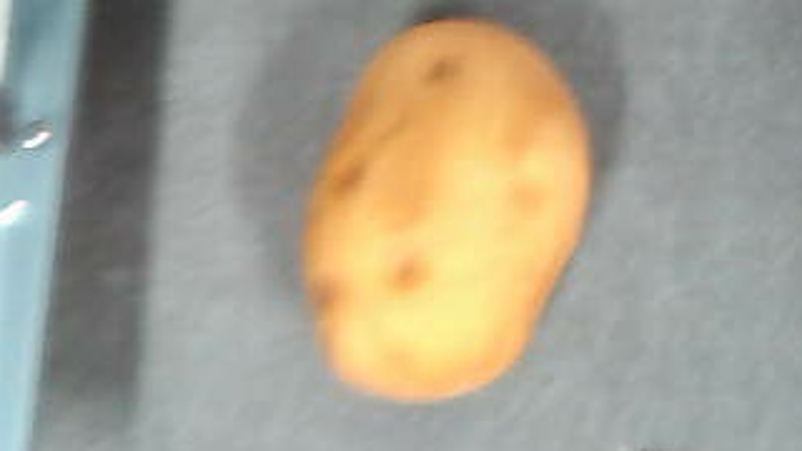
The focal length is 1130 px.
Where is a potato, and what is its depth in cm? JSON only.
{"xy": [452, 179], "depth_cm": 25.6}
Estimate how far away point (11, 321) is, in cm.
28.9
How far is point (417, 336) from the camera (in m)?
0.26
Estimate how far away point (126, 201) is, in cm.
33.0
